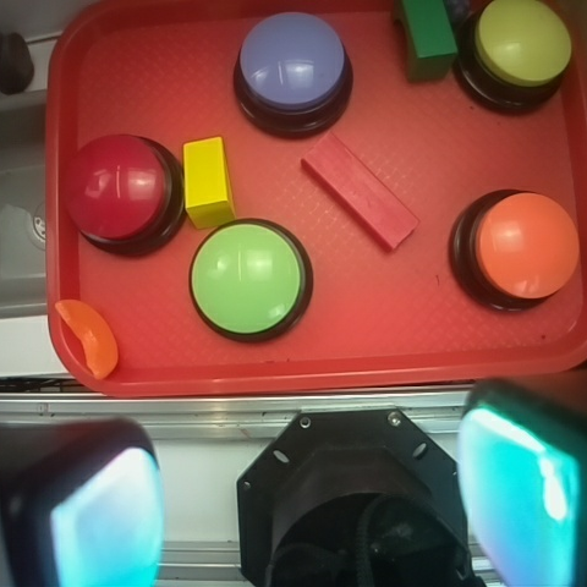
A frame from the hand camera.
1. Compute the real length of the long flat red block at x=360, y=188. Answer in cm. Number only.
8.9
2. In the actual world, the red tray at x=433, y=318 is how far from the red button at x=119, y=186, in cm? Number only.
23.4
3. I'd like the distance from the camera to the red tray at x=433, y=318. Answer in cm. Number only.
29.1
